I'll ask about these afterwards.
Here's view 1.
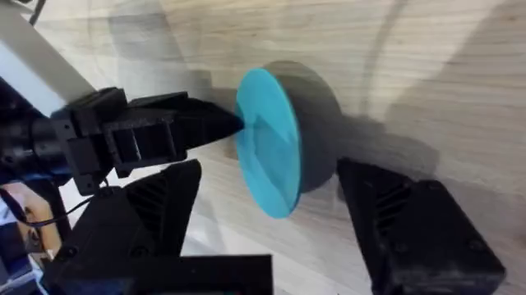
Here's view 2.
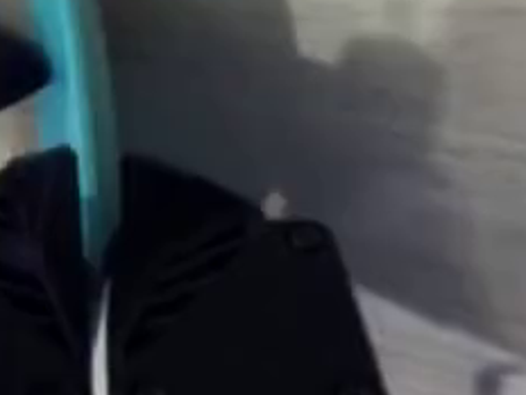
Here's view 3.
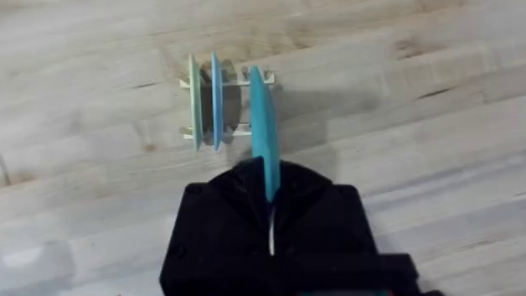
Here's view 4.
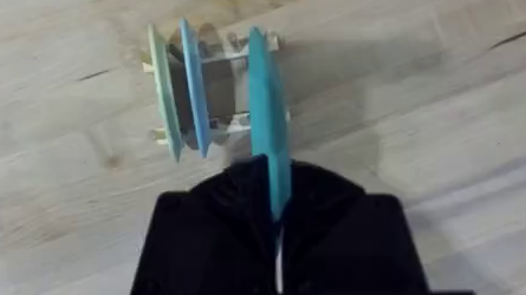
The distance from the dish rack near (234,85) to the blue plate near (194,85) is 117 mm.
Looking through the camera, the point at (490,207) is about 418 mm away.
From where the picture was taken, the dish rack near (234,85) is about 412 mm away.
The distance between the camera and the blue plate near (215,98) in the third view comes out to 308 mm.
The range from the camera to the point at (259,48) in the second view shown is 218 mm.
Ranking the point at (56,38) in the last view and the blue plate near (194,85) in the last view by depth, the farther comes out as the point at (56,38) in the last view.
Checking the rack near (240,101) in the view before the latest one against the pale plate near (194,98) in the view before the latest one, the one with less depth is the pale plate.
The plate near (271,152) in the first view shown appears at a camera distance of 226 mm.
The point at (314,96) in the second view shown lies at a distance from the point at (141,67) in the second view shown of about 54 mm.
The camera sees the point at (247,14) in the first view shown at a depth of 237 mm.
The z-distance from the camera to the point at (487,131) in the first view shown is 167 mm.
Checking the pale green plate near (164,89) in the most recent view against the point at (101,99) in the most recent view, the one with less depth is the pale green plate near (164,89) in the most recent view.
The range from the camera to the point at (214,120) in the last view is 408 mm.
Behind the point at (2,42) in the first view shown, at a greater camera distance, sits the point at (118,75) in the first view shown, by 189 mm.
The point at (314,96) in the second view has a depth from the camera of 217 mm.
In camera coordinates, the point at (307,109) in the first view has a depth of 231 mm.
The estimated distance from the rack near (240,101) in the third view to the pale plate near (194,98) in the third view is 122 mm.
